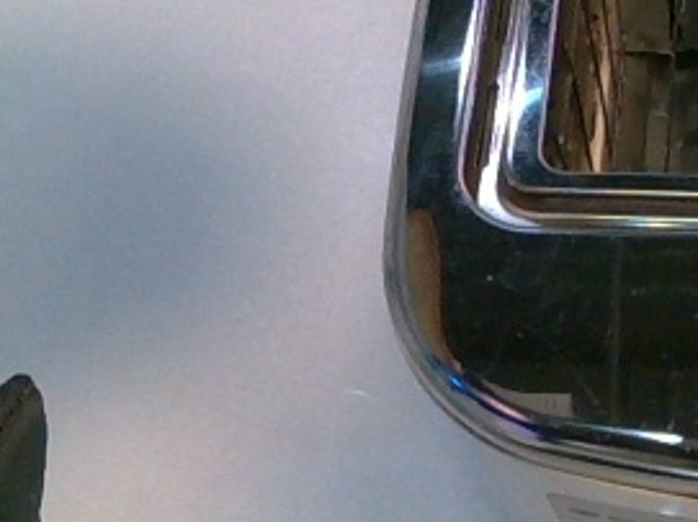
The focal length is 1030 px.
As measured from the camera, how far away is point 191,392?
421mm

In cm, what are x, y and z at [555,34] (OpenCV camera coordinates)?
(4.5, -5.0, 22.2)

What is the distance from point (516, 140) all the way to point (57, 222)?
32.0 cm

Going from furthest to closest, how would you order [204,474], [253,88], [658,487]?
1. [253,88]
2. [204,474]
3. [658,487]

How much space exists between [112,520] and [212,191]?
0.485ft

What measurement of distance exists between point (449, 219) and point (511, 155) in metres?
0.019

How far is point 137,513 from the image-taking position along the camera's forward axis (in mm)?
403

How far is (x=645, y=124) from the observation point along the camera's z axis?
1.207 feet

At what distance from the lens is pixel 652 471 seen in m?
0.178

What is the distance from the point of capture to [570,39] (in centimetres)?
24.0

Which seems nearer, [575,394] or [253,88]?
[575,394]

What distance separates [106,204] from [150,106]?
0.056 meters

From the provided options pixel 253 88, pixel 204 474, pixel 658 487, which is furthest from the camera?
pixel 253 88

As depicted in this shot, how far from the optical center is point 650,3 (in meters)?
0.344

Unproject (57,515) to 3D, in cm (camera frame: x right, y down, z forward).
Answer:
(-11.4, 9.9, 41.2)

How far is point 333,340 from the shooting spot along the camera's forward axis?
0.414 metres

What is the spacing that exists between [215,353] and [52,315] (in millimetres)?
83

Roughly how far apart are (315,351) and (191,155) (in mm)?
123

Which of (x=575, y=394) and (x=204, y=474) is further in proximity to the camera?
(x=204, y=474)

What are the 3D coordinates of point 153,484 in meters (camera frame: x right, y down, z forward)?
(-0.076, 0.086, 0.406)

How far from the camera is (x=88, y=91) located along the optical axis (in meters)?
0.515

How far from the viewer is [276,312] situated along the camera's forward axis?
42.8 centimetres
